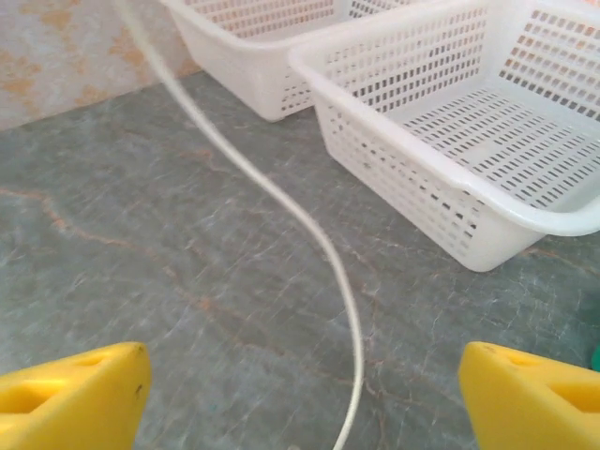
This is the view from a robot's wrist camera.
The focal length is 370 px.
- How far into the scene is point 195,304, counting from the camera in millimetres?
- 266 millimetres.
- What distance is point 169,412 from the camera at in millimetres?
- 218 millimetres.
- For this image, determine the depth of point 177,251. Give it in millimetres.
- 298 millimetres.
- How much is the distance from point 52,242 to point 169,412 in millimetres?
- 182 millimetres.
- Find the distance between point 453,414 and point 195,304. Give it in millimetres.
- 185 millimetres.
- Camera-to-point 243,292 range in millimetres?
- 274 millimetres.
